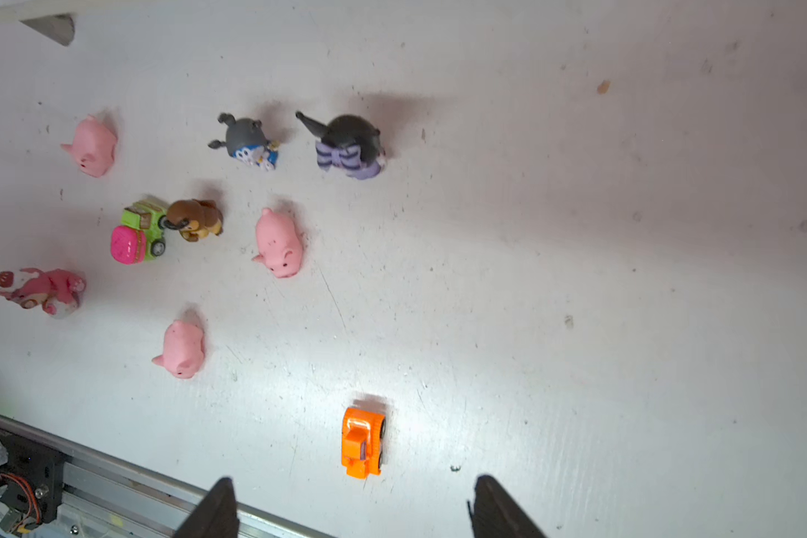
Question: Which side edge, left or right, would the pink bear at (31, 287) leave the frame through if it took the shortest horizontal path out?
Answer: Left

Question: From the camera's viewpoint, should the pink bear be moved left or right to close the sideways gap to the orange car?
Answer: Right

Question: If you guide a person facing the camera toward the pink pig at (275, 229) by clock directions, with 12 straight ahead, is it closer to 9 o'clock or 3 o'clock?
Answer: 3 o'clock

